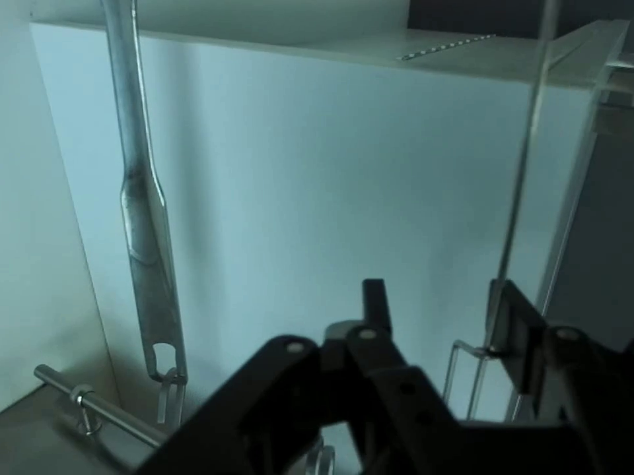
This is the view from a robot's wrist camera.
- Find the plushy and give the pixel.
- I don't see any plushy in this image.
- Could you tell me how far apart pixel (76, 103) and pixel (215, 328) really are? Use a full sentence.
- Pixel (76, 103) and pixel (215, 328) sit about 16.3cm from each other.
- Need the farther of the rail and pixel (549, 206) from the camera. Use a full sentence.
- Between the rail and pixel (549, 206), the one lying at greater depth is the rail.
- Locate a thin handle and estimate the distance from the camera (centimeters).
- (518, 192), 18.9cm
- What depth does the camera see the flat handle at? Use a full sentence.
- The estimated depth of the flat handle from the camera is 21.3cm.
